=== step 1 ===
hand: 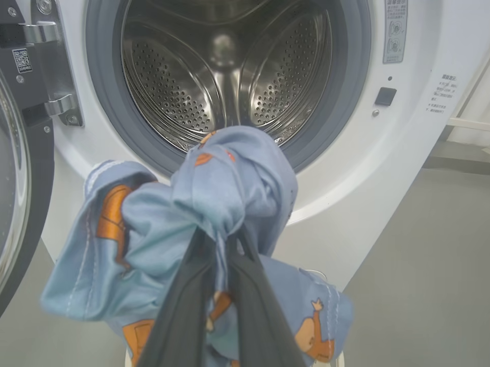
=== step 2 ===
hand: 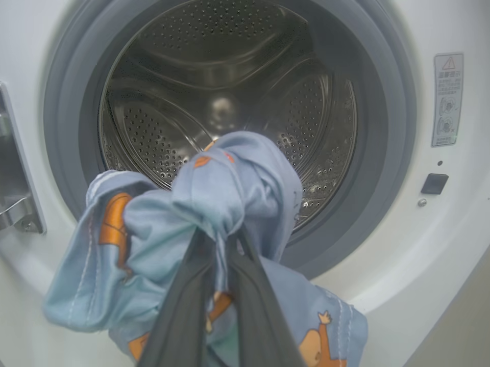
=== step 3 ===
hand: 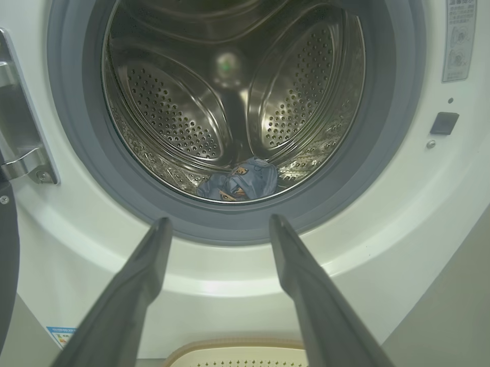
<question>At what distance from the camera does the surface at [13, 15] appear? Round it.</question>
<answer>approx. 18 centimetres</answer>
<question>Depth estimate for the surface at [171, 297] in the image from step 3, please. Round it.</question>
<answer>approx. 33 centimetres</answer>
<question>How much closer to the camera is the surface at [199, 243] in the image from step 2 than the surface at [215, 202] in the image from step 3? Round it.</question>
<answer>28 centimetres</answer>
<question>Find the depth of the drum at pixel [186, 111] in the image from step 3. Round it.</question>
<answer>approx. 57 centimetres</answer>
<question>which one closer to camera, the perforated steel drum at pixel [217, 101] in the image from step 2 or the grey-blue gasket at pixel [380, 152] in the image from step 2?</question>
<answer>the grey-blue gasket</answer>
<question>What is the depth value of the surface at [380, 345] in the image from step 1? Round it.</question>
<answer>approx. 53 centimetres</answer>
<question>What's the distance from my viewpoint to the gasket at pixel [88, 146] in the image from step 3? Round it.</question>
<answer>approx. 23 centimetres</answer>
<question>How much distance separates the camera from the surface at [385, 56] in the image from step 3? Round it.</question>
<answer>approx. 23 centimetres</answer>
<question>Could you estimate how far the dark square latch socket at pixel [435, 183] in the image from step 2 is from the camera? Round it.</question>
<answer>approx. 26 centimetres</answer>
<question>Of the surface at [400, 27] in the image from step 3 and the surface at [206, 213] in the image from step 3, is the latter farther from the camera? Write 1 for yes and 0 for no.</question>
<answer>1</answer>
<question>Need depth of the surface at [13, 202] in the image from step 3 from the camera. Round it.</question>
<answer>approx. 20 centimetres</answer>
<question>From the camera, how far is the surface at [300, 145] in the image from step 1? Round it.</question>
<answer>approx. 38 centimetres</answer>
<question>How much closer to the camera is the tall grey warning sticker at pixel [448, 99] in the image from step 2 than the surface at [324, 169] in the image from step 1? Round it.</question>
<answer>16 centimetres</answer>
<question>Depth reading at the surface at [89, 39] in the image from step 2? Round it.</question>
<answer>approx. 18 centimetres</answer>
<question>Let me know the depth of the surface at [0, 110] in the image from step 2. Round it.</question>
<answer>approx. 18 centimetres</answer>
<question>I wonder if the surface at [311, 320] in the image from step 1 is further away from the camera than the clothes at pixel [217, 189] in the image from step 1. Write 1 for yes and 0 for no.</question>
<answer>1</answer>
